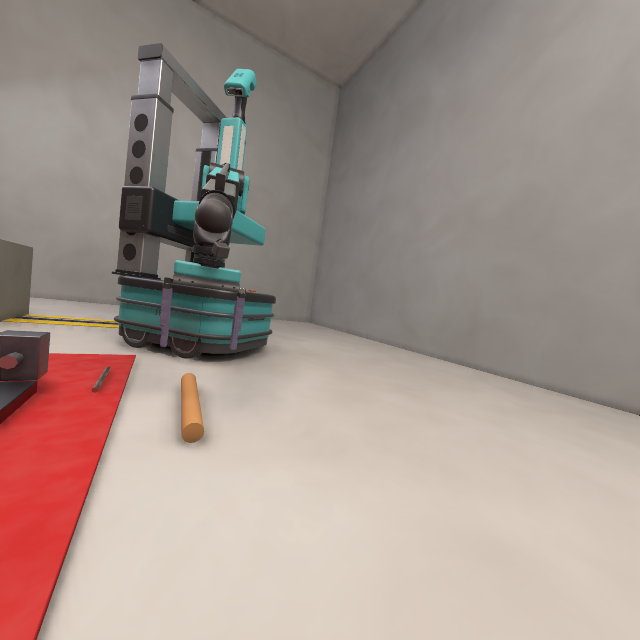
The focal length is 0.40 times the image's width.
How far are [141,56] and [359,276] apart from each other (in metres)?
2.024

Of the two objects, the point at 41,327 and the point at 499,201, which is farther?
the point at 499,201

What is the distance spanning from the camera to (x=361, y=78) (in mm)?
2943

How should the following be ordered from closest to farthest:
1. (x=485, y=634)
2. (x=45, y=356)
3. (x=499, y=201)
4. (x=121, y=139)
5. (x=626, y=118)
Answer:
1. (x=485, y=634)
2. (x=45, y=356)
3. (x=626, y=118)
4. (x=499, y=201)
5. (x=121, y=139)

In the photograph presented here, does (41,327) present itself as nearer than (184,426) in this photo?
No

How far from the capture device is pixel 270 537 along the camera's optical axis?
31.3cm

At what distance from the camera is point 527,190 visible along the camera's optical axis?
1481 millimetres

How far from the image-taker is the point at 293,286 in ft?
10.932

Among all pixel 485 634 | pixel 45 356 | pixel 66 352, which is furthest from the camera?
pixel 66 352

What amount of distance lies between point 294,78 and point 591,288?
3.410 m

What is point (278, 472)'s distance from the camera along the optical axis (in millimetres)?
430

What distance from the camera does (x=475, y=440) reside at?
645 mm

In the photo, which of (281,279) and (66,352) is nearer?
(66,352)

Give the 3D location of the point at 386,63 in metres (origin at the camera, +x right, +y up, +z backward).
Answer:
(0.617, 2.381, -2.602)

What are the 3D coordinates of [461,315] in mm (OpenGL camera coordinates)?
(880, 28, -1744)

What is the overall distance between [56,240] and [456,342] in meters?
3.137

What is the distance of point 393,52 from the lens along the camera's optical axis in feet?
8.293

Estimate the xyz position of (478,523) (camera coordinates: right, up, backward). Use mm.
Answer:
(214, -275, -378)

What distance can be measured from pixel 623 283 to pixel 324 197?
2.867 metres

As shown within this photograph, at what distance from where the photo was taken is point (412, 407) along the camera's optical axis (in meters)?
0.816

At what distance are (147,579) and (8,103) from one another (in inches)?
131.34

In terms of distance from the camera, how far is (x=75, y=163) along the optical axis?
227.3 centimetres

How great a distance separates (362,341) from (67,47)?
324.3 cm
